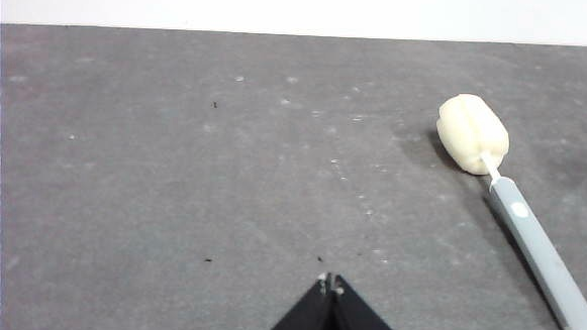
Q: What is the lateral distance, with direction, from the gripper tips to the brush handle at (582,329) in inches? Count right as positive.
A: 5.7
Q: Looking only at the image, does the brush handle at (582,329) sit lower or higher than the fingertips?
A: lower
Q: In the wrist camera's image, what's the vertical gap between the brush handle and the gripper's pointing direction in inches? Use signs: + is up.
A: -3.7
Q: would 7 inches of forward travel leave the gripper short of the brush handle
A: no
